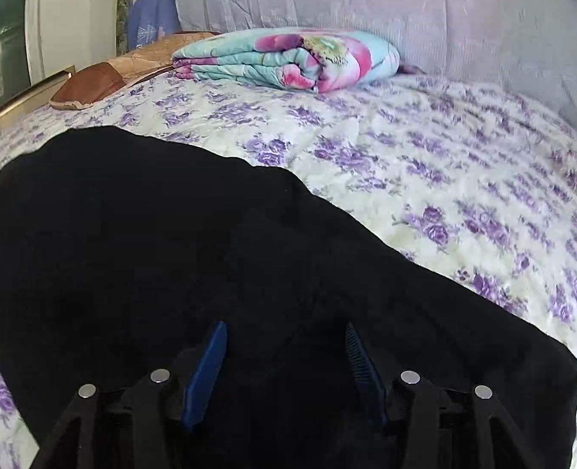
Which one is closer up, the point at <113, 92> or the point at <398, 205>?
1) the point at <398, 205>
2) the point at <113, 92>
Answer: 1
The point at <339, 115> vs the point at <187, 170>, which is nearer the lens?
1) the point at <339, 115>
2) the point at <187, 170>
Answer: 2
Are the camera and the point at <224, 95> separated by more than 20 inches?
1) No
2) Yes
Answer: 1
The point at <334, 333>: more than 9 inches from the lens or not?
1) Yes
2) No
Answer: 2
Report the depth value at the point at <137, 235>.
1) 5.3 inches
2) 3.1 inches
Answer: 1
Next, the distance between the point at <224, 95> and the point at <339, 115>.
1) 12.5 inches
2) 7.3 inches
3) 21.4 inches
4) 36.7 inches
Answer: 2
